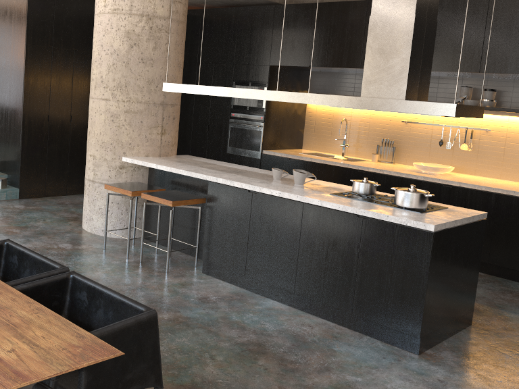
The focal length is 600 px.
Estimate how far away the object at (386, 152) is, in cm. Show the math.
Edge pixels: (385, 138), (385, 162)
Real span ≈ 33.0 cm
Span in the image = 162 - 138 = 24 px
Distance from the camera = focal length * real span / span in the image = 600 * 33.0 / 24 = 825.0 cm
